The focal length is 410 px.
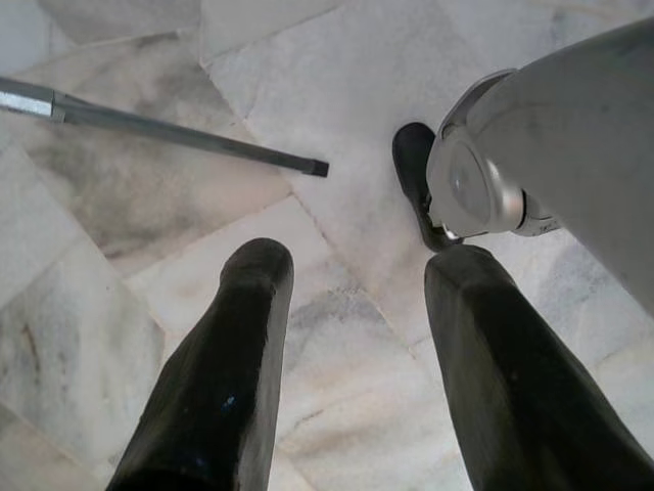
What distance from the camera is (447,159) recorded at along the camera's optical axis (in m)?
0.289

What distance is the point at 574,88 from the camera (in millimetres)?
171

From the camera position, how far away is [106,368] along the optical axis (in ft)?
2.150

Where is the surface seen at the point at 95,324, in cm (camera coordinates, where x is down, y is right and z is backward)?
(11.5, -36.4, -64.2)

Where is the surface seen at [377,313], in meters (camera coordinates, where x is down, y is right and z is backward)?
(0.093, 0.076, -0.612)

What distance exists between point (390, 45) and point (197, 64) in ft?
0.887

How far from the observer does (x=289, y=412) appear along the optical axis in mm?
637

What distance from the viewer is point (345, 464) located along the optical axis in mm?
648

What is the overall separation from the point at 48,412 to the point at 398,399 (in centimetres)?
57.9

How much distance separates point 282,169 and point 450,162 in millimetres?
342

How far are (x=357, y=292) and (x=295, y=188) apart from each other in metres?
0.176

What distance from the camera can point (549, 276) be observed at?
58.8 centimetres

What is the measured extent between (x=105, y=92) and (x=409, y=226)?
480 mm

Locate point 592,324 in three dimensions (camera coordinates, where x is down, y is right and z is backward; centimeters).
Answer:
(10.6, 38.9, -59.4)

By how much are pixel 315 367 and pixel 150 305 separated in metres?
0.271

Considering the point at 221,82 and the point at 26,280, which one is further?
the point at 26,280

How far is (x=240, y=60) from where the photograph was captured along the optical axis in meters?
0.567

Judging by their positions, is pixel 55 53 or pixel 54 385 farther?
pixel 54 385

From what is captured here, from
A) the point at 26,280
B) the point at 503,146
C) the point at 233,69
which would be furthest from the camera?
the point at 26,280

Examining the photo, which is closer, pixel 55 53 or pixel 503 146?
pixel 503 146

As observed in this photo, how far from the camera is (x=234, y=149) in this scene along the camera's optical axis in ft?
1.504

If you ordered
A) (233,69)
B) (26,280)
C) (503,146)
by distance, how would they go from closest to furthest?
(503,146)
(233,69)
(26,280)

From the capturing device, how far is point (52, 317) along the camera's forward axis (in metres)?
0.647
